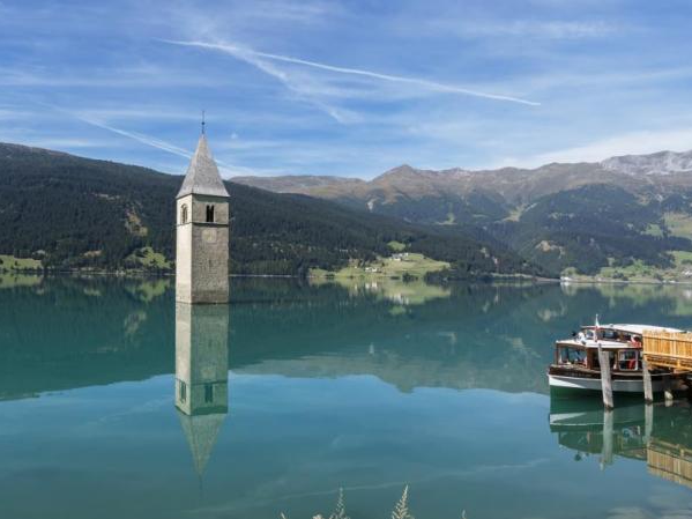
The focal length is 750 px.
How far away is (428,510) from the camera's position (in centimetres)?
1552

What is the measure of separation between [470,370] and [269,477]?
23044 mm

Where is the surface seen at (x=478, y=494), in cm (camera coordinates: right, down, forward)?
(274, 507, 1685)

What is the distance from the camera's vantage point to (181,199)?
77610mm

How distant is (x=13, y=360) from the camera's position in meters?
35.5

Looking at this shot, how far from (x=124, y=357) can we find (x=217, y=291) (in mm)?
38969

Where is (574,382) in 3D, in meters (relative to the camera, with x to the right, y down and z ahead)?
(8.29, 4.59, 29.75)

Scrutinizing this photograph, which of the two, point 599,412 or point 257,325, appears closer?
point 599,412

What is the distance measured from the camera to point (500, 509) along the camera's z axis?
1583 cm

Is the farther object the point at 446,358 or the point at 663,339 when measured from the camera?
the point at 446,358

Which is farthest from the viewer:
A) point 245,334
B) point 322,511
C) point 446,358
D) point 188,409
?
point 245,334

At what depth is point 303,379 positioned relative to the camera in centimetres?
3297

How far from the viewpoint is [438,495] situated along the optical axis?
16609mm

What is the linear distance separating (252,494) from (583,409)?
16.1m

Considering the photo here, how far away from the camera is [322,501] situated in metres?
15.5

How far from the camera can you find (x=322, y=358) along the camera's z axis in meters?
40.4

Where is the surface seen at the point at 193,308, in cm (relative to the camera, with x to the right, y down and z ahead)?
(-1508, 472, 7138)

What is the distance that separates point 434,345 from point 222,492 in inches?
1419

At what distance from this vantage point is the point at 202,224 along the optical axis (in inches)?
2951

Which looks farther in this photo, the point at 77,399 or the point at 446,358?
the point at 446,358

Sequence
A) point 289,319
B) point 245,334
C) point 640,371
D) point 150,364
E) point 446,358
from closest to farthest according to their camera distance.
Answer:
point 640,371 → point 150,364 → point 446,358 → point 245,334 → point 289,319

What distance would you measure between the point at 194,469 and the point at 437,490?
549 cm

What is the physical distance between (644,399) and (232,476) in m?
18.5
